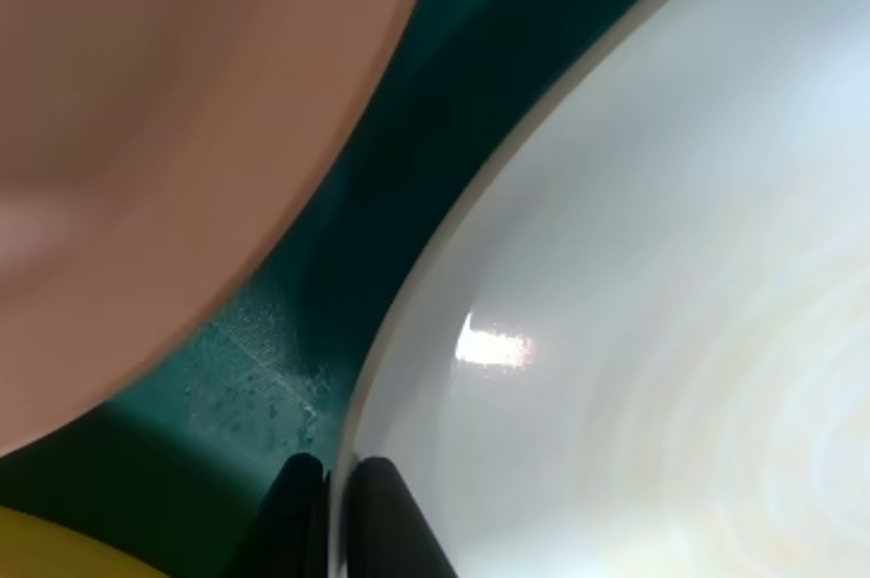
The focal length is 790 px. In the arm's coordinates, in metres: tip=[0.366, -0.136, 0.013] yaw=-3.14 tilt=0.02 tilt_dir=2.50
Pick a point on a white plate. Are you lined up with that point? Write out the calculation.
White plate: at (733, 388)
Spot straight below the gripper: (331, 402)
Error right in the image ≈ 0.055 m
Error up in the image ≈ 0.005 m
Image right, in the arm's axes = (cos(yaw), sin(yaw)) = (cos(-3.14), sin(-3.14)) = (-1.000, -0.002)
Image up, in the arm's axes = (-sin(yaw), cos(yaw)) = (0.002, -1.000)
Move = error right × image right + error up × image up = 0.055 × (-1.000, -0.002) + 0.005 × (0.002, -1.000) = (-0.055, -0.005) m
Goal = tip + move = (0.366, -0.136) + (-0.055, -0.005) = (0.311, -0.141) m
Distance to move = √((-0.055)² + (-0.005)²) = 0.055 m
Lined up (within 0.02 m)? 0.055 ≥ 0.02, so no
